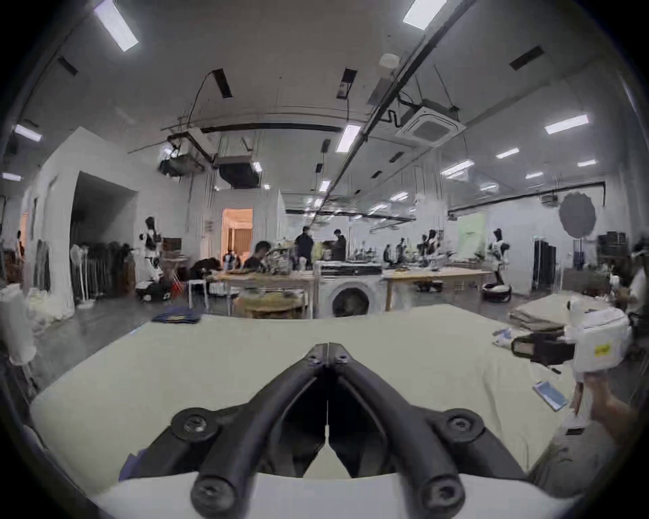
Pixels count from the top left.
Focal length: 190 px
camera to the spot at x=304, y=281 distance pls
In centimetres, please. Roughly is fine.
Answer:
174 cm
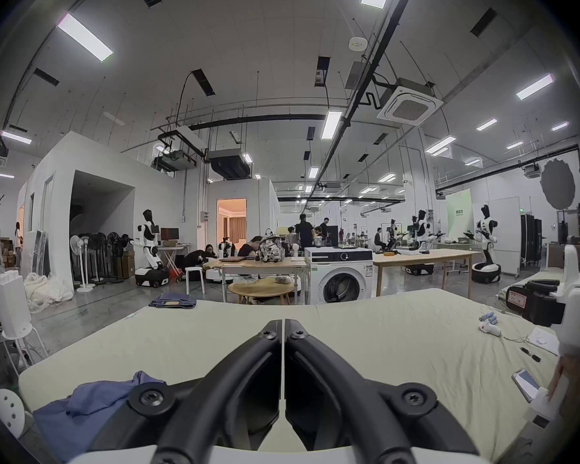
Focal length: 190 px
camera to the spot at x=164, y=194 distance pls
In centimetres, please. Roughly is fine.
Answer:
504 cm
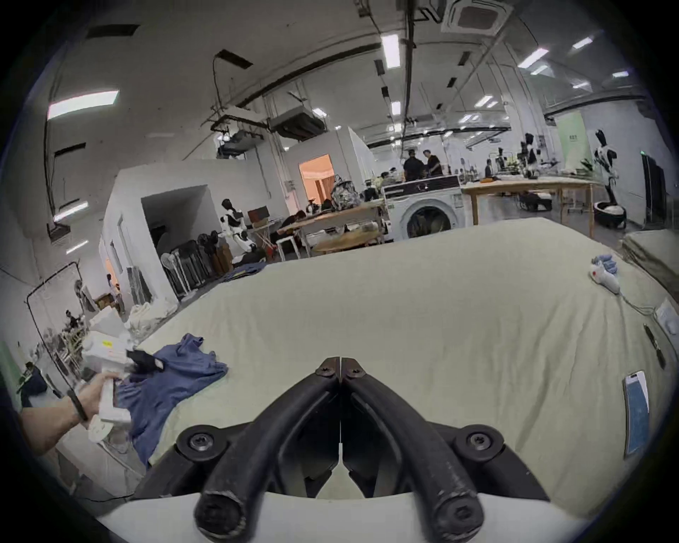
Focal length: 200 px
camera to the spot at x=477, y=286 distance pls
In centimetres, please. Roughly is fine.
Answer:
46 cm
